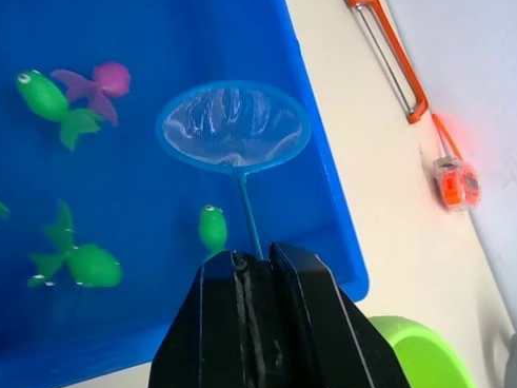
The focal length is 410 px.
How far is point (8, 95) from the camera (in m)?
0.185
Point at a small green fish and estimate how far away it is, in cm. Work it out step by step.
Position in the image: (212, 229)
Edges: (199, 231), (226, 231)
Apparent span = 226 - 199 = 27 px
True span ≈ 1.4 cm
Distance from the camera = focal length × true span / apparent span = 410 × 1.4 / 27 = 21.3 cm
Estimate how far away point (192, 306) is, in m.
0.069
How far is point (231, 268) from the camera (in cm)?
7.8
